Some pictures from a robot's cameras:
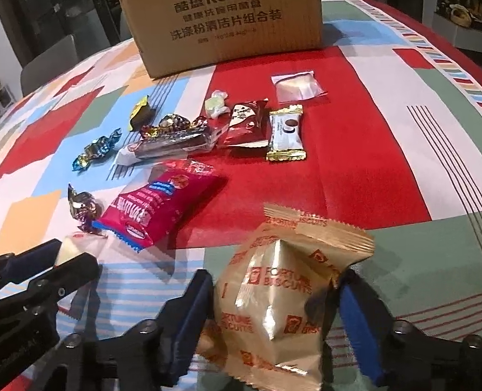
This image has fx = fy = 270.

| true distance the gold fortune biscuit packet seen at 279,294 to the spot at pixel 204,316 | 3.4cm |
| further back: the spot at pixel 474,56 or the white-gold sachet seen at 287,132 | the spot at pixel 474,56 |
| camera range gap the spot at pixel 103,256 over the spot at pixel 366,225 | 3.0cm |
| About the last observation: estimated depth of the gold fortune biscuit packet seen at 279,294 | 8.9cm |
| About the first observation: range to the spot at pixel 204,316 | 10.0cm |
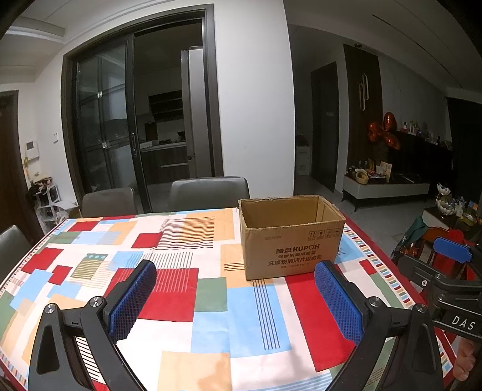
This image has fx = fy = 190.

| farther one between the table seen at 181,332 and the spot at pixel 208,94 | the spot at pixel 208,94 |
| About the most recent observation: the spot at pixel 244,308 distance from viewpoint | 35.2cm |
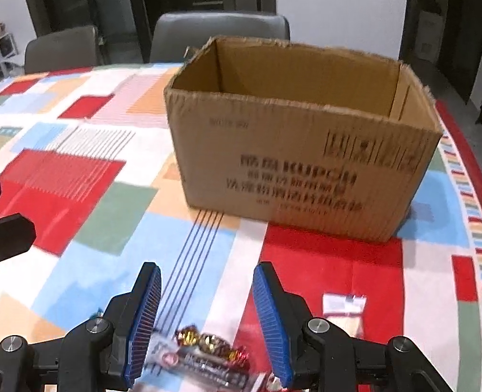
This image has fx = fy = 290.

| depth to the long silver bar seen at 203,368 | 20.3cm |
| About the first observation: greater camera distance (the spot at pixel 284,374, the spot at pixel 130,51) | the spot at pixel 130,51 |
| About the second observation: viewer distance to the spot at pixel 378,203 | 233.3cm |
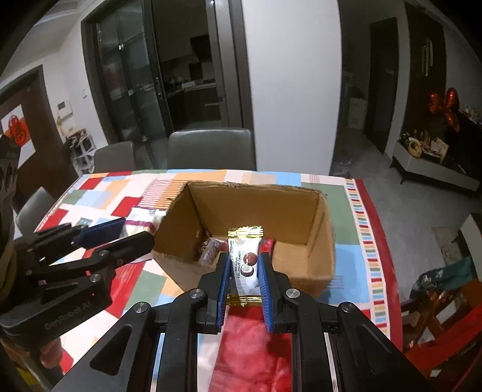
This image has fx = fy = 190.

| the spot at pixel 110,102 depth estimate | 128.3cm |
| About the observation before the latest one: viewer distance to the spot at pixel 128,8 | 134.2cm |
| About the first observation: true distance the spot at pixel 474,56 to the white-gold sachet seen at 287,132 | 260.6cm |
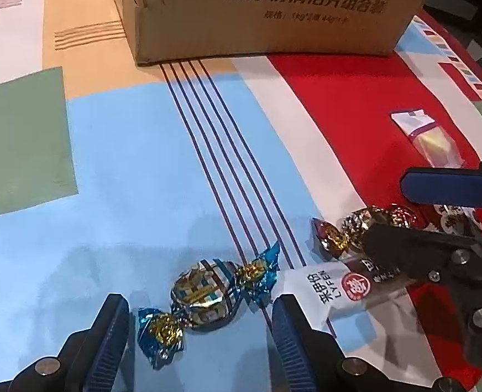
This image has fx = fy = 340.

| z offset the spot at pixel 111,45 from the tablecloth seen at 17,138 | 5.5cm |
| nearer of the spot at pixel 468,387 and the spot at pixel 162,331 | the spot at pixel 162,331 |
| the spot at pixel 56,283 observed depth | 12.3cm |
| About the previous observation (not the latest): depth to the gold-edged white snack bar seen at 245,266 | 11.9cm |
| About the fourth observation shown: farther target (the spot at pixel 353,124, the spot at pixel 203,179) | the spot at pixel 353,124 |
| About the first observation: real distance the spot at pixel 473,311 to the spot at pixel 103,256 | 22.3cm |
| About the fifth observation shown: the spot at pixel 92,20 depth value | 22.5cm |
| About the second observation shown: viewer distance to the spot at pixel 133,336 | 26.4cm |
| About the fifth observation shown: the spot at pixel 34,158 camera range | 15.2cm |
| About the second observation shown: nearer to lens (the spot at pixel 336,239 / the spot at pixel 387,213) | the spot at pixel 336,239 |
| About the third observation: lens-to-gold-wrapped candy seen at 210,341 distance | 21.7cm |
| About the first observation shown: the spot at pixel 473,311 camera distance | 8.5cm |
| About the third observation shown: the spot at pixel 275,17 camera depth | 60.0cm |
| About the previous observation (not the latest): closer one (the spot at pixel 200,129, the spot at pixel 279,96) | the spot at pixel 200,129 |
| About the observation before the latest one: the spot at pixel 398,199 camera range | 138.8cm |
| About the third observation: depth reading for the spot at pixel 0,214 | 33.0cm |
